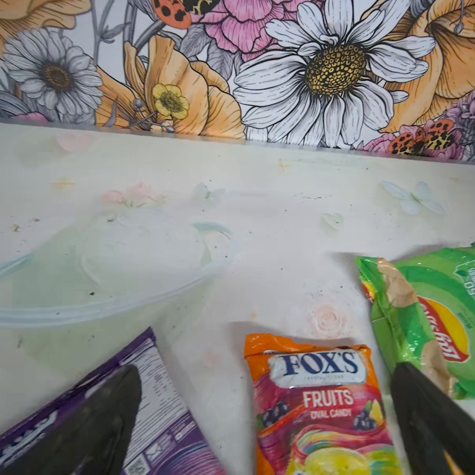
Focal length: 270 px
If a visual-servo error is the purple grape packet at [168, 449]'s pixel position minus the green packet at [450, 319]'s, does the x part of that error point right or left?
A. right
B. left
B

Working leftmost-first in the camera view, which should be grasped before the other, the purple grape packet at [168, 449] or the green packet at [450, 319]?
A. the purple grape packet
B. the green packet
A

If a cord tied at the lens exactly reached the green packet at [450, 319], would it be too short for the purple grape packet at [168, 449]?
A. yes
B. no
B

